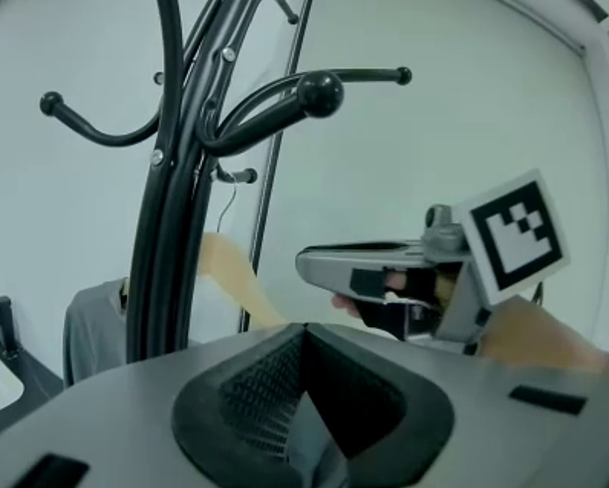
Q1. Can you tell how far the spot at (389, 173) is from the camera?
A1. I'd say 0.597 meters.

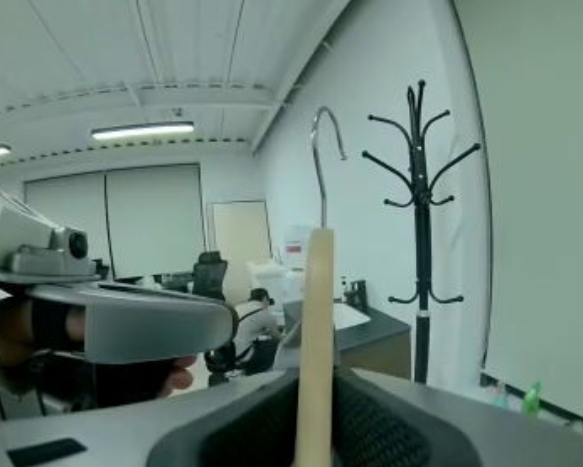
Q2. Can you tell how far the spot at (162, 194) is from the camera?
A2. I'd say 4.568 meters.

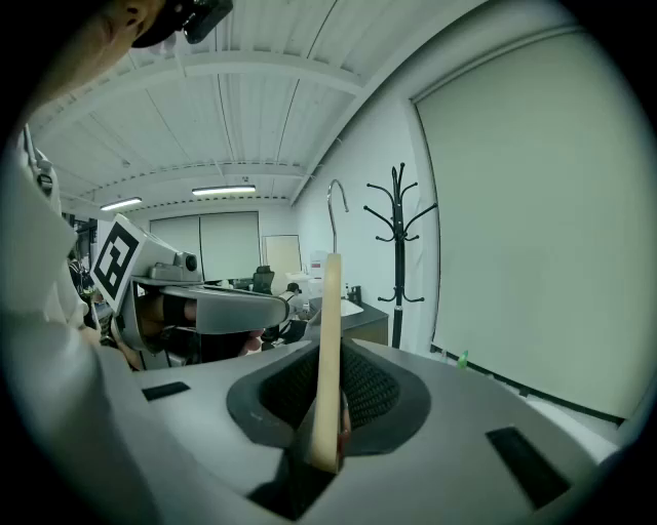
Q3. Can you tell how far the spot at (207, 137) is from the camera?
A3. I'd say 1.405 meters.

